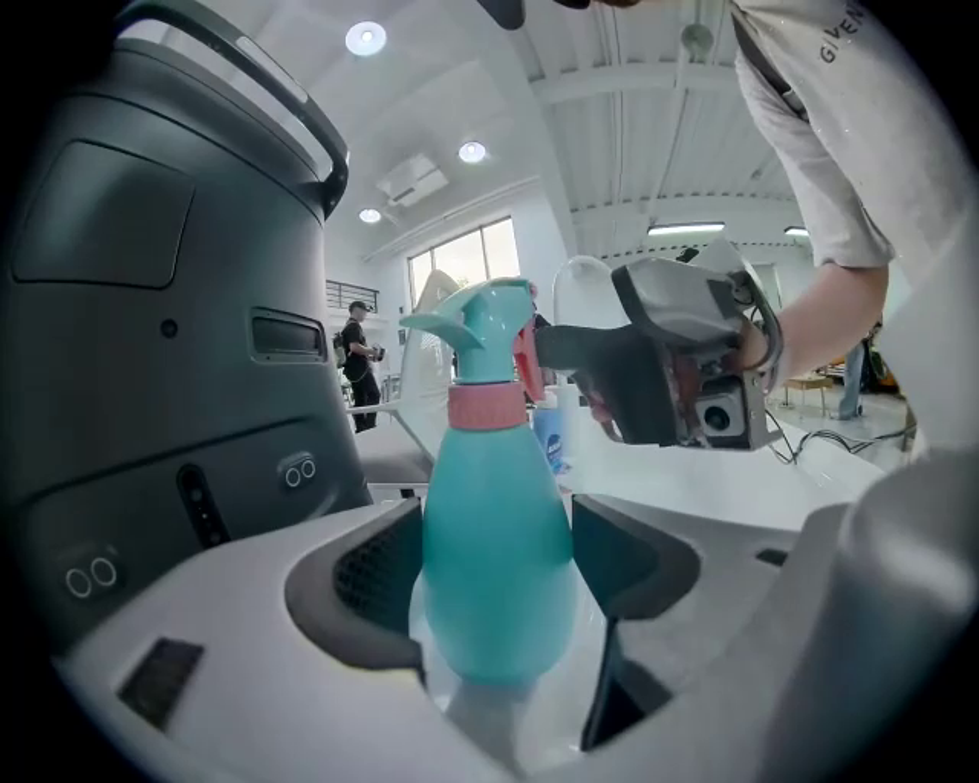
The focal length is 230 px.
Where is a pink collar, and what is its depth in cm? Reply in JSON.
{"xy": [487, 406], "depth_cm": 9.7}
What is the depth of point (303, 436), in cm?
22.7
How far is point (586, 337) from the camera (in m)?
0.124
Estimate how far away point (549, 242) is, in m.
4.213
